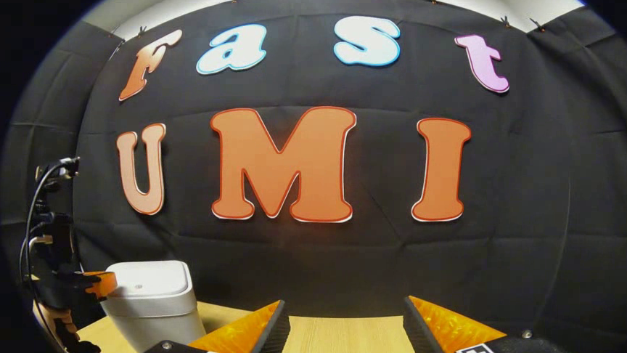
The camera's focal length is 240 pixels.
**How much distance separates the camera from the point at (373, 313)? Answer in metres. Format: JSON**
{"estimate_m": 0.57}

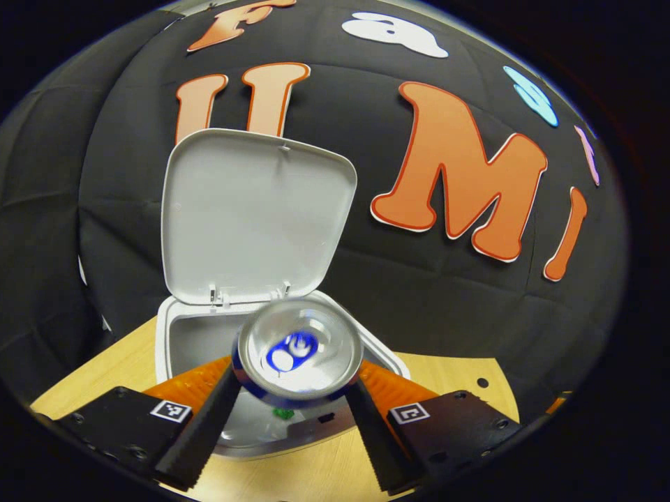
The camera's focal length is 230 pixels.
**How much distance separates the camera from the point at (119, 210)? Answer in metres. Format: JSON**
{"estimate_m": 0.43}

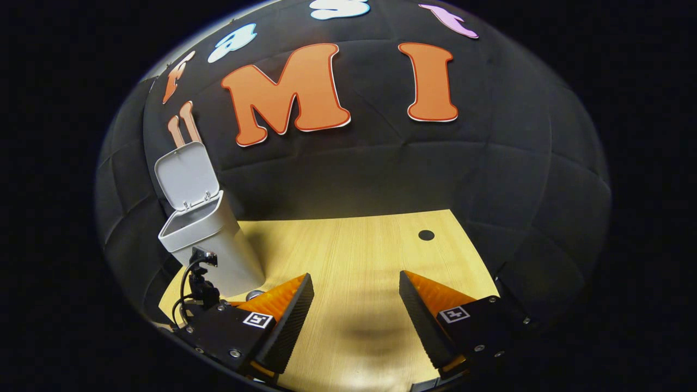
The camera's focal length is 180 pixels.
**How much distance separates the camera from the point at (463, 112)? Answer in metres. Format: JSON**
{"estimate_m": 0.36}

